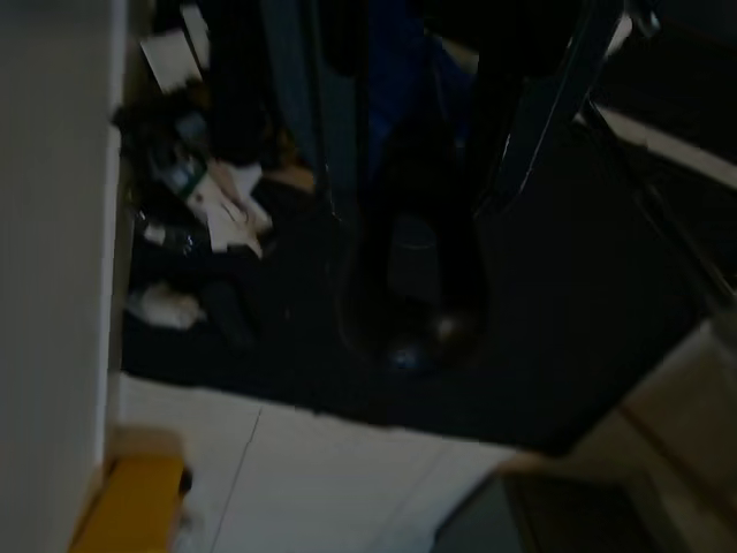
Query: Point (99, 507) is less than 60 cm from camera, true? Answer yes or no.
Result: No
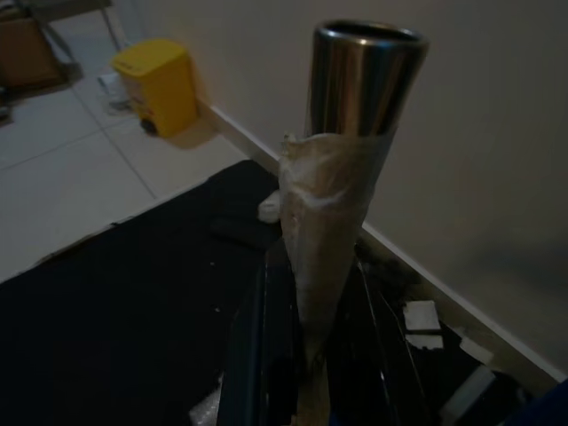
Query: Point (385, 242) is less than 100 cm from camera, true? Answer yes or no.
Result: Yes
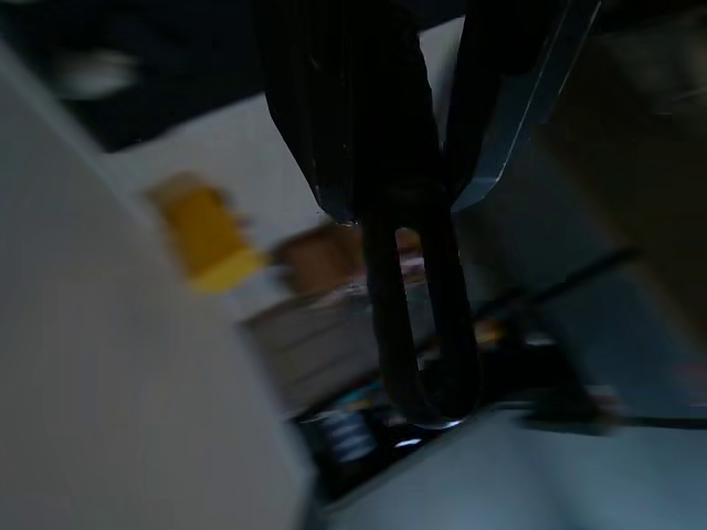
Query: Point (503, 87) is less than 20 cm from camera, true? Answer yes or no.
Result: Yes
